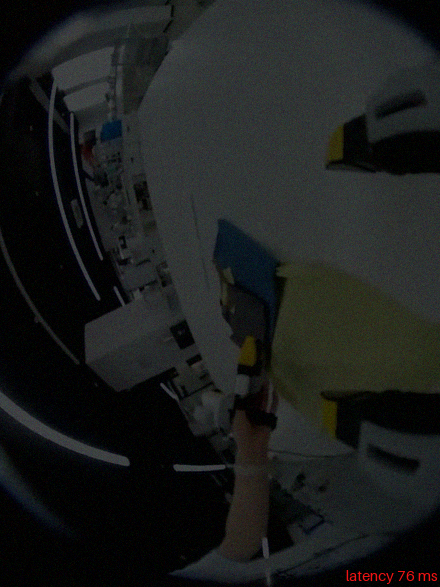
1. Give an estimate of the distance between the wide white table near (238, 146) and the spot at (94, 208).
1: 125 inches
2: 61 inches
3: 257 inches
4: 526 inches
3
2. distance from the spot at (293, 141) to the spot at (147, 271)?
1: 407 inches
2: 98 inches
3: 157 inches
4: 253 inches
2
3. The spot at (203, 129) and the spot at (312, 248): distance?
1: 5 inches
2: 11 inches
2
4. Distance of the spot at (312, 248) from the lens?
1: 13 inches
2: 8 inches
2
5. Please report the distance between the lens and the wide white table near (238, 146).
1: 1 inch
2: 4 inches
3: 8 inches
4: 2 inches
3
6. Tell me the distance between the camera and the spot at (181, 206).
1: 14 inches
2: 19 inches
2
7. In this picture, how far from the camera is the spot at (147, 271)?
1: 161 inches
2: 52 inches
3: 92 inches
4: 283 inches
3
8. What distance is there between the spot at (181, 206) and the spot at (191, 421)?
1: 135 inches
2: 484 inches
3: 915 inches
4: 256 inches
4
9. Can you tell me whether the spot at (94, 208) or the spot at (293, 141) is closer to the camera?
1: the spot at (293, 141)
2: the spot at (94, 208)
1
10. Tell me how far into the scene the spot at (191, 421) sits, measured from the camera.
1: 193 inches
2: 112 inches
1
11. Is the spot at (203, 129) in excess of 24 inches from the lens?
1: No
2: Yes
1
